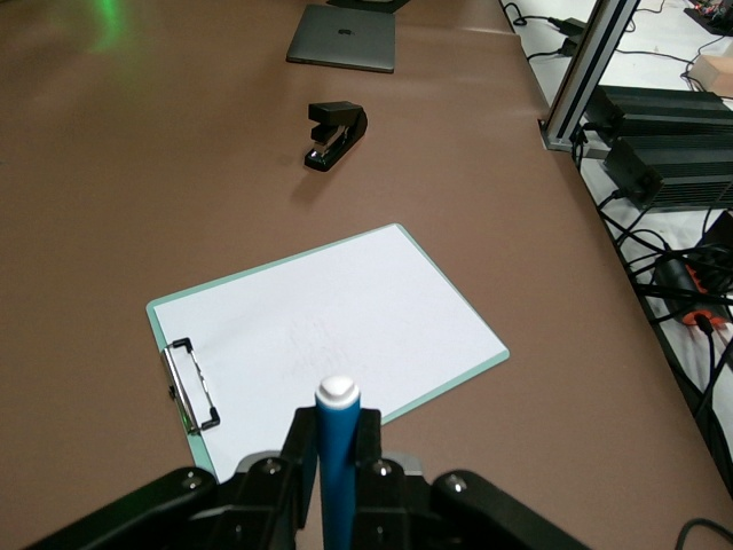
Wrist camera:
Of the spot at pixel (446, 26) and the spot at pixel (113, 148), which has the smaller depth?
the spot at pixel (113, 148)

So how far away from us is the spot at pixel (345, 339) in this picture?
44.4 centimeters

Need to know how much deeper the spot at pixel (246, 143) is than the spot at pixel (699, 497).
27.7 centimeters

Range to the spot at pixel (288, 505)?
10.7 centimeters

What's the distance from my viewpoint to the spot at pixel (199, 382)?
39.5 centimeters

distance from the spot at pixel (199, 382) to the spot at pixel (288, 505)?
31.9 centimeters

